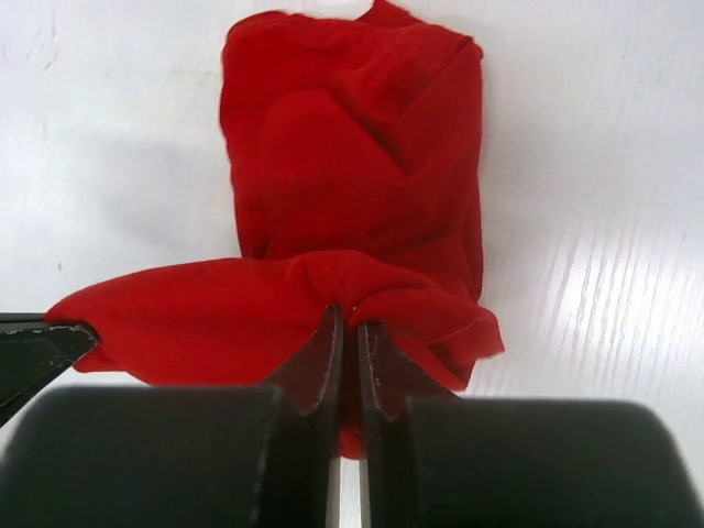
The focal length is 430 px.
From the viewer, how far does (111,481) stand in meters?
0.030

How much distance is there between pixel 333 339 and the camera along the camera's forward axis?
0.365 ft

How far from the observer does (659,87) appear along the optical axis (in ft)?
0.759

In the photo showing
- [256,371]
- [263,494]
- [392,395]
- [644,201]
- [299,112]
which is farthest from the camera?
[299,112]

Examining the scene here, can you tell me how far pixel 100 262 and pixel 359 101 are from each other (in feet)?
0.853

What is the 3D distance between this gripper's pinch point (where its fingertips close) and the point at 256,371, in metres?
0.070

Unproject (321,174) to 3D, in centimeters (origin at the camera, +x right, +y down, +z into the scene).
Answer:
(-1.9, -5.6, 26.4)

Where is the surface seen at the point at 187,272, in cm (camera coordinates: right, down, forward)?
(-7.8, 0.3, 20.4)

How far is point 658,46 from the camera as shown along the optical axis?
23.1 centimetres

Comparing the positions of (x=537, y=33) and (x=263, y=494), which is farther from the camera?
(x=537, y=33)

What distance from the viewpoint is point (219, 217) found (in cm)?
32.2

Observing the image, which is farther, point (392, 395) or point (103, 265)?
point (103, 265)

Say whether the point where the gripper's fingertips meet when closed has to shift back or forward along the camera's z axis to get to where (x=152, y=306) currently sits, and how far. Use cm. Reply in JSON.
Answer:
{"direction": "forward", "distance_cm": 5.5}

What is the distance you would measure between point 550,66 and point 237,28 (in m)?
0.205

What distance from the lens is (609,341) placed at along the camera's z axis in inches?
9.53

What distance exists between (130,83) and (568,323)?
14.46 inches

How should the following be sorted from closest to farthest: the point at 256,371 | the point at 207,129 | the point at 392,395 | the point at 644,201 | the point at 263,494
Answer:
1. the point at 263,494
2. the point at 392,395
3. the point at 256,371
4. the point at 644,201
5. the point at 207,129

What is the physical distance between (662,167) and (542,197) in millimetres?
62

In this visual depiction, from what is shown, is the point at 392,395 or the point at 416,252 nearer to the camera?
the point at 392,395

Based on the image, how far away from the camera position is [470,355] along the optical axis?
226 mm

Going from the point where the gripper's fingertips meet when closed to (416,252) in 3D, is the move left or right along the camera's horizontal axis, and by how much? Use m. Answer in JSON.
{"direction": "right", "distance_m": 0.039}

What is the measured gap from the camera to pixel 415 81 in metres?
0.243

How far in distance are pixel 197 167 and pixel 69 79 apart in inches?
6.12

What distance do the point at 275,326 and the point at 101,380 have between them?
0.863 ft

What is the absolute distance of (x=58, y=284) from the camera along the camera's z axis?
379mm

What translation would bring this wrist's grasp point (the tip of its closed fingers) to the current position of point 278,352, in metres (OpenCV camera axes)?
(-0.031, 0.020, 0.038)

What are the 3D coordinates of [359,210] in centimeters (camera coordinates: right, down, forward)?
(0.4, -3.3, 25.8)
